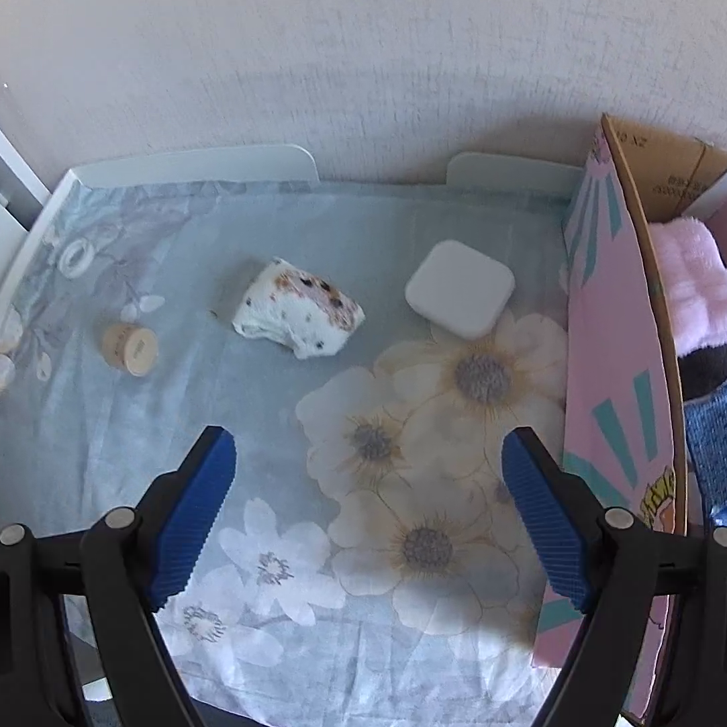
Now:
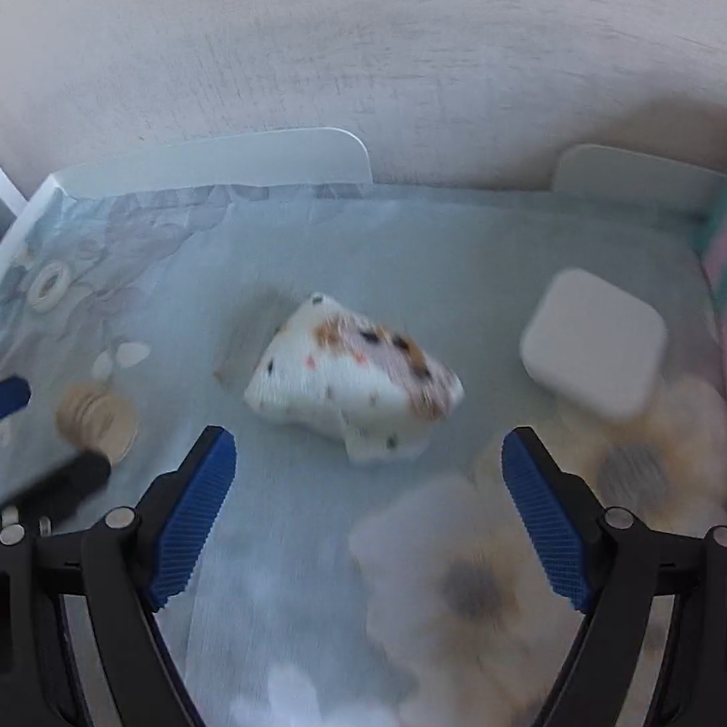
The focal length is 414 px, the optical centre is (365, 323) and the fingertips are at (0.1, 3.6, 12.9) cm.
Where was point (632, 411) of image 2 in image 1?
[481, 333]
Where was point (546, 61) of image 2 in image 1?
[434, 98]
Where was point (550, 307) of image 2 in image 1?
[427, 266]
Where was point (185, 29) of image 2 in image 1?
[186, 76]
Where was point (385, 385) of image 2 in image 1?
[315, 310]
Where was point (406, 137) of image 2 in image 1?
[341, 149]
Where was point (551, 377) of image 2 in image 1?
[425, 310]
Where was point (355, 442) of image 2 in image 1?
[299, 346]
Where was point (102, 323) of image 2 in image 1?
[125, 284]
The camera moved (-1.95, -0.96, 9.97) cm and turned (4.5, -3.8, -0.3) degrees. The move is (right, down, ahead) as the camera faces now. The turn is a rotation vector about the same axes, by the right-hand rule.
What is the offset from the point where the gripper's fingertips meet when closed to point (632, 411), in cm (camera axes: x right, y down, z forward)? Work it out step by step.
In image 1: (481, 333)
Lens distortion: too large to triangulate
Depth ≈ 13.5 cm
Right of the camera ≈ 10.5 cm
Down from the camera ≈ 3.5 cm
From the fingertips = (right, down, depth) - fingertips = (10.5, 3.5, 13.5) - (0.1, 3.6, 12.9) = (10.4, -0.1, 0.6) cm
Between the fingers? no
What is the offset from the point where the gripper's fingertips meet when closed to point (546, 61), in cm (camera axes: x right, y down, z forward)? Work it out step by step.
In image 1: (434, 98)
Lens distortion: too large to triangulate
Depth ≈ 14.2 cm
Right of the camera ≈ 8.0 cm
Down from the camera ≈ -11.5 cm
From the fingertips = (right, down, depth) - fingertips = (8.0, -11.5, 14.2) - (0.1, 3.6, 12.9) = (7.9, -15.1, 1.3) cm
Between the fingers? no
